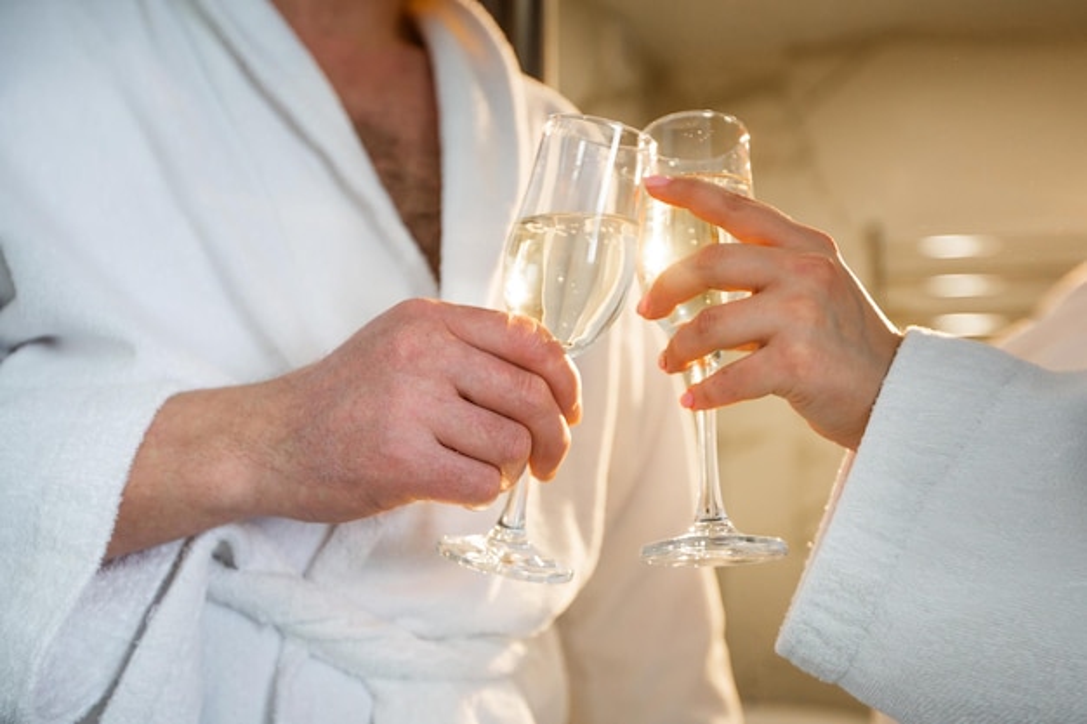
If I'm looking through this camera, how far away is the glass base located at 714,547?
69.9 cm
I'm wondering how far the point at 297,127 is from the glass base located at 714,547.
35.5 cm
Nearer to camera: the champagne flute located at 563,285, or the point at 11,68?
the champagne flute located at 563,285
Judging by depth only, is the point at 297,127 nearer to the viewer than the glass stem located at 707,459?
nope
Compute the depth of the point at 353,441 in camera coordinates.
69.7 cm
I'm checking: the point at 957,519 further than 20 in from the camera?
yep
